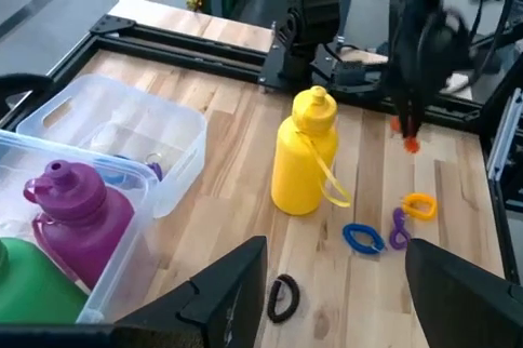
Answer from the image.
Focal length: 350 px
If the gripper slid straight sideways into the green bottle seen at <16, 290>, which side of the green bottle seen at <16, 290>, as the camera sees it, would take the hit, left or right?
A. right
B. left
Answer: A
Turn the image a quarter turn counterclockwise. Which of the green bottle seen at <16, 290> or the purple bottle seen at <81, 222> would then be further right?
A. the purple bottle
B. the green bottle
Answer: B
